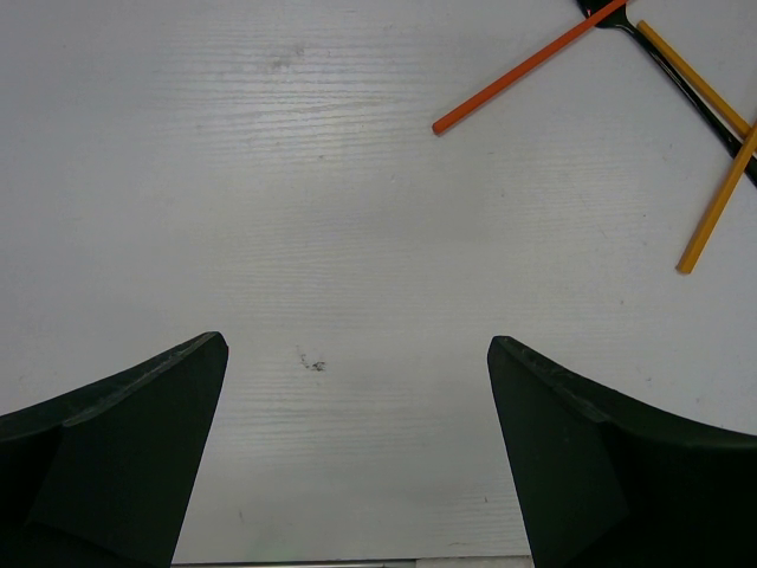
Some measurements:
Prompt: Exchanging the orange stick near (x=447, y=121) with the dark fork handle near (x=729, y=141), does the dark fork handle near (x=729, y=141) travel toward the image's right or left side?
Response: left

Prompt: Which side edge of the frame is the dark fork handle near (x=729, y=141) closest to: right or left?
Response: right

